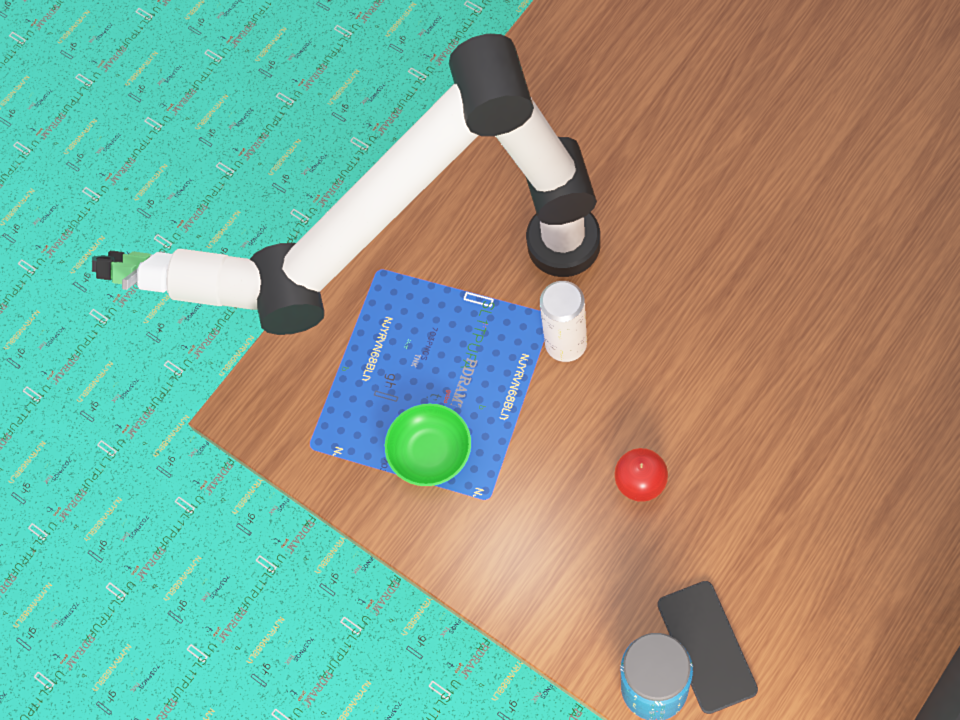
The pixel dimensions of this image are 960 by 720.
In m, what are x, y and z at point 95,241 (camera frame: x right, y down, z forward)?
(-0.719, -0.222, 2.746)

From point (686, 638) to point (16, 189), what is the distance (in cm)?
170.7

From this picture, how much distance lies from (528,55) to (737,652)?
2.830 feet

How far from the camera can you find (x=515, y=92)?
4.913ft

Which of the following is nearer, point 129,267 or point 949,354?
point 129,267

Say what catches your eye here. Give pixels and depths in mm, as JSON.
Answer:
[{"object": "can", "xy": [564, 320], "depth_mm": 1730}, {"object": "phone", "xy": [708, 647], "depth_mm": 1691}]

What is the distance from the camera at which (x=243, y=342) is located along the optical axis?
2.638 m

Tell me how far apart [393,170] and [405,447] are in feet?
1.330

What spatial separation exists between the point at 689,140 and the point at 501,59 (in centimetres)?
51.4

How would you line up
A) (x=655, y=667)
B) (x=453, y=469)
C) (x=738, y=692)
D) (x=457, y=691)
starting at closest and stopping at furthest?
1. (x=655, y=667)
2. (x=738, y=692)
3. (x=453, y=469)
4. (x=457, y=691)

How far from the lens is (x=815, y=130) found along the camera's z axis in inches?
76.55

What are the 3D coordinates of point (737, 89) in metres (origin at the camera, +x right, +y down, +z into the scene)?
(0.347, -0.365, 1.979)

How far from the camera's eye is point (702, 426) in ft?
5.913

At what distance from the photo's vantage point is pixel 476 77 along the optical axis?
1.505m

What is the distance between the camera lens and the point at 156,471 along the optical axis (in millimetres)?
2559

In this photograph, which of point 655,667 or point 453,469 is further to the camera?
point 453,469

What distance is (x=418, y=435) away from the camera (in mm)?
1827

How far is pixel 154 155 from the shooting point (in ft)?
9.207
